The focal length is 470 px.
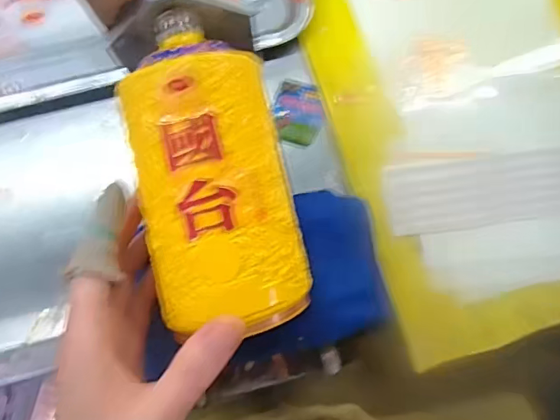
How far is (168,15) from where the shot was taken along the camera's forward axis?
0.282 metres

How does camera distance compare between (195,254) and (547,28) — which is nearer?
(195,254)

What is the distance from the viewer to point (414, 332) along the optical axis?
1.178 ft

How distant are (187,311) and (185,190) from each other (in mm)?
66

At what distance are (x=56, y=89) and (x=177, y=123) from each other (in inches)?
8.62

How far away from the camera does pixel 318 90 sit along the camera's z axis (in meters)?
0.394

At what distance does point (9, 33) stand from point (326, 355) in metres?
0.375

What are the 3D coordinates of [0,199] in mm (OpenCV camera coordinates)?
(-224, -10, 379)

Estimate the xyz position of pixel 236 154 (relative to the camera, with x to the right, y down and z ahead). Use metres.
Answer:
(-0.023, -0.031, 0.251)

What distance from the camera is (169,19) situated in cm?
27.8

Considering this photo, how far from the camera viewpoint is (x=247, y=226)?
253 millimetres

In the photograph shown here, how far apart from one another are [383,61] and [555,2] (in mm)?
153

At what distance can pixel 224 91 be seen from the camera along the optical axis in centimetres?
24.9

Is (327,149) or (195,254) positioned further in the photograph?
(327,149)

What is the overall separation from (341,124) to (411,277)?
0.428ft

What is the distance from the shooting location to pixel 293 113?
392 mm

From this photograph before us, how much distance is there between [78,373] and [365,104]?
0.277 metres

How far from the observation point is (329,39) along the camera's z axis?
38.9cm

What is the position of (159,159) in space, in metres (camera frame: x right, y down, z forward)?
(-0.066, -0.029, 0.254)

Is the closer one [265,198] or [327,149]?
[265,198]

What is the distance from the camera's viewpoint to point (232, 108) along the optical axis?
25.1cm
